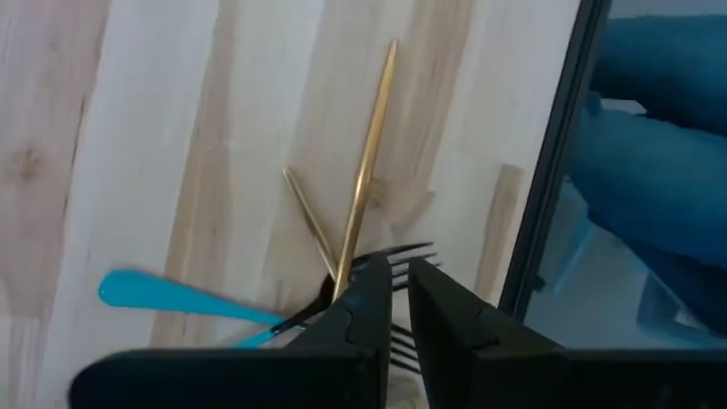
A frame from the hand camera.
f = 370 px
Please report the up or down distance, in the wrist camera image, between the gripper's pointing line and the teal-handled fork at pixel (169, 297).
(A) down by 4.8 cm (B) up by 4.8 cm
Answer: A
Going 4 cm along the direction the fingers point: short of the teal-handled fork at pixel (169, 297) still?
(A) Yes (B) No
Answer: A
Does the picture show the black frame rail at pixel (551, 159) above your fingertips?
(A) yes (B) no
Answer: A
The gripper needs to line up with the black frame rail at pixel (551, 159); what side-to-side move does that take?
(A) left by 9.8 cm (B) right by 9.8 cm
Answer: B
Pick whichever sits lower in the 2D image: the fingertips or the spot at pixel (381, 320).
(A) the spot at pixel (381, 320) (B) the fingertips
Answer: A
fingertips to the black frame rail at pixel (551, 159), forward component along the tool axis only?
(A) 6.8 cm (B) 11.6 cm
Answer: B
